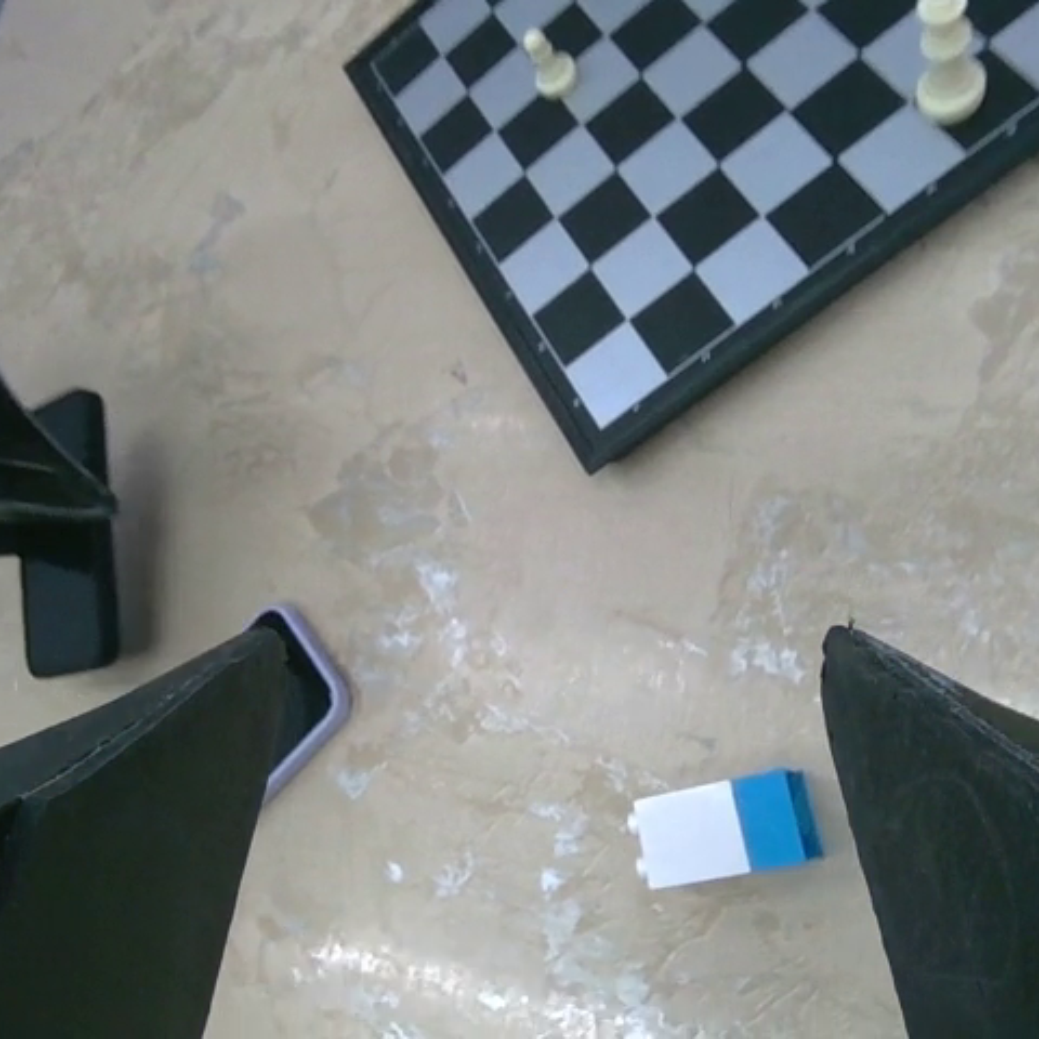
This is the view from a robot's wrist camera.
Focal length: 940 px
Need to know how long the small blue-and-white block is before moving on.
6.1 cm
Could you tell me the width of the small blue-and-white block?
3.1 cm
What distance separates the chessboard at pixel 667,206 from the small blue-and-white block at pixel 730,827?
26.3 cm
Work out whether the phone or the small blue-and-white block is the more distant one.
the phone
